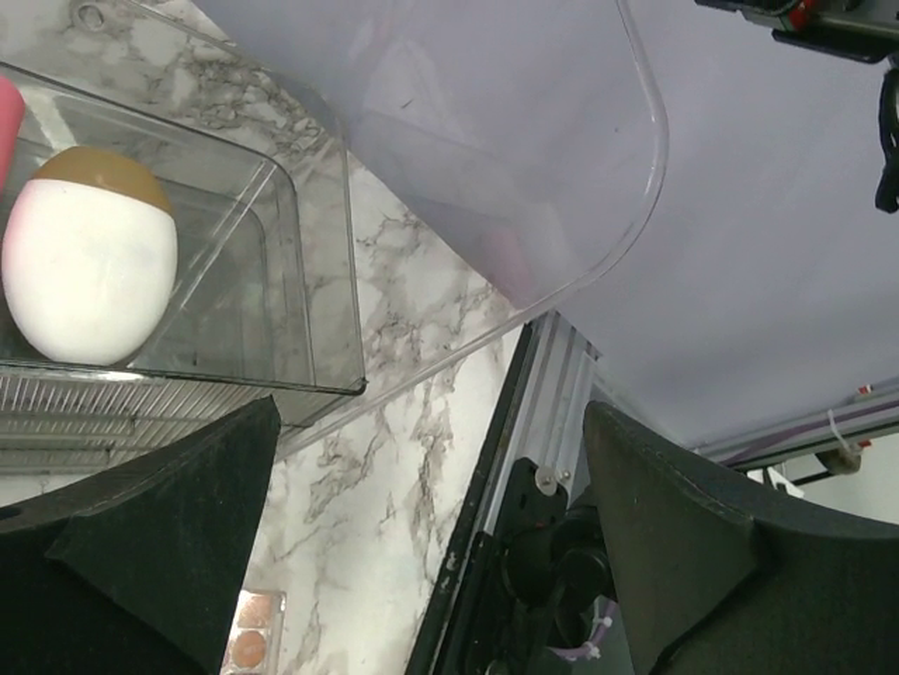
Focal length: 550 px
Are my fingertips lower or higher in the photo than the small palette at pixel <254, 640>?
higher

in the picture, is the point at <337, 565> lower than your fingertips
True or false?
true

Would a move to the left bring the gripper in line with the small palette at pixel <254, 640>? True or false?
true

